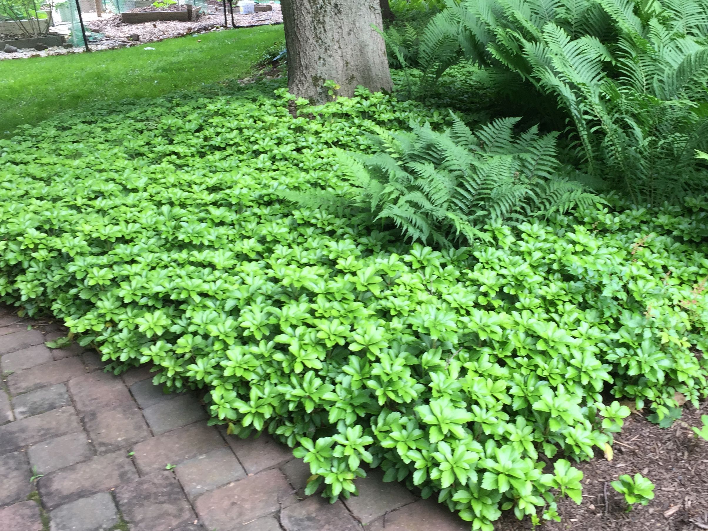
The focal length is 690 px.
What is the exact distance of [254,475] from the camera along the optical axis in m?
2.45

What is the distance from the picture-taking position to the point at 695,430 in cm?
245

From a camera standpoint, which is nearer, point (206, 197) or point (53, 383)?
point (53, 383)

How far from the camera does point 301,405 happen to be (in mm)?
2588

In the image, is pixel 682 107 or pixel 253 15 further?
pixel 253 15

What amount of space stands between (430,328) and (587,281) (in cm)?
82

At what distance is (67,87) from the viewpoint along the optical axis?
9.41m

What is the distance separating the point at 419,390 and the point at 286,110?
3.95m

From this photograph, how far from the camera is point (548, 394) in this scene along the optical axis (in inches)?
92.1

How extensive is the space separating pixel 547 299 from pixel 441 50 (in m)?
3.45

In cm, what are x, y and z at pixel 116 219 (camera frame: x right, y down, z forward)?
(-130, -26, 386)

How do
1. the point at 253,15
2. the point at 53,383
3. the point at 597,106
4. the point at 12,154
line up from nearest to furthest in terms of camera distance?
1. the point at 53,383
2. the point at 597,106
3. the point at 12,154
4. the point at 253,15

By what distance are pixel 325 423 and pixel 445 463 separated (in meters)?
0.54

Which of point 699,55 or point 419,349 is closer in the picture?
point 419,349

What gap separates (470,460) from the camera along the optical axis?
215 cm

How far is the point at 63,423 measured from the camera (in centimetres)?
282

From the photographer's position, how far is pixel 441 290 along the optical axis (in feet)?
9.60

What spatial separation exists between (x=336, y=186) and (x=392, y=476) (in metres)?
2.11

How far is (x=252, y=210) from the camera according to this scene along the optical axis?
3911mm

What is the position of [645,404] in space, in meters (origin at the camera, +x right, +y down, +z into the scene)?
(1.16, 0.55, 2.69)

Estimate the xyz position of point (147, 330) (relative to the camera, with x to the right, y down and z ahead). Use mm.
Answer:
(-866, 270, 2970)

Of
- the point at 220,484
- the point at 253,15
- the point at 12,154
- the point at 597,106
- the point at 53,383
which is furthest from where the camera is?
the point at 253,15

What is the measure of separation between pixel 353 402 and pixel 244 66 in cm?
875
